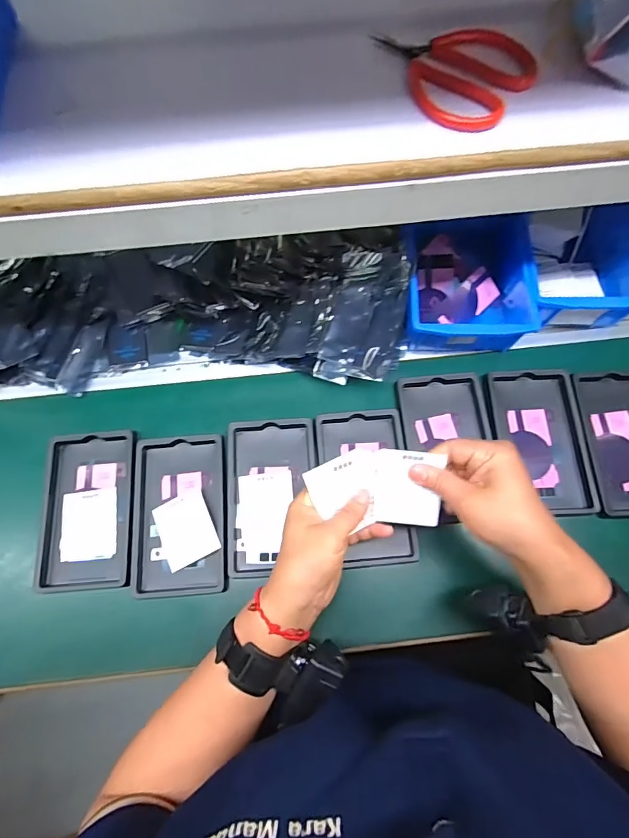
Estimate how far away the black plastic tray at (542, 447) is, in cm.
45.7
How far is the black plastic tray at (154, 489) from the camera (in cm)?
42.9
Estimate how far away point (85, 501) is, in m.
0.419
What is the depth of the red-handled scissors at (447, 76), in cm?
31.0
